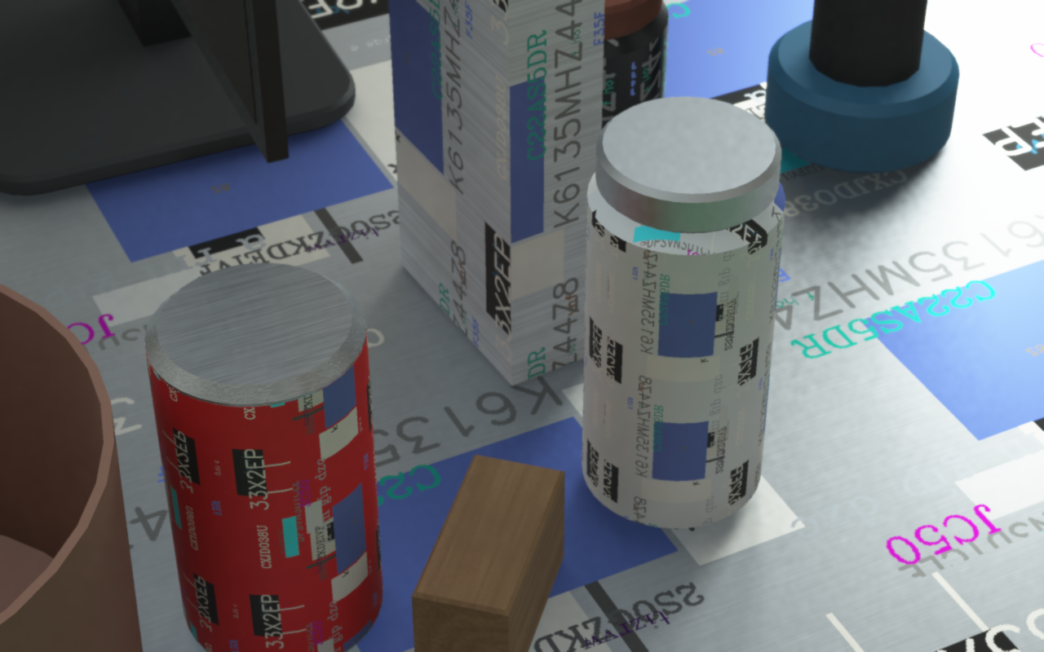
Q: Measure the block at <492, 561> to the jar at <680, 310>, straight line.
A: Approximately 99 millimetres.
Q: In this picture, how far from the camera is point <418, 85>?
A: Approximately 790 millimetres.
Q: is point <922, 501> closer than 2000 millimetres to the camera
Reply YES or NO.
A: YES.
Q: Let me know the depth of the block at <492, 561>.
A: Approximately 677 millimetres.
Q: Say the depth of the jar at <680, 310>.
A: Approximately 679 millimetres.
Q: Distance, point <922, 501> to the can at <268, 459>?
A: Approximately 249 millimetres.
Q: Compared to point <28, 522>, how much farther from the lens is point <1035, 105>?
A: Approximately 226 millimetres.
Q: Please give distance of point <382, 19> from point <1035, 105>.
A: Approximately 302 millimetres.
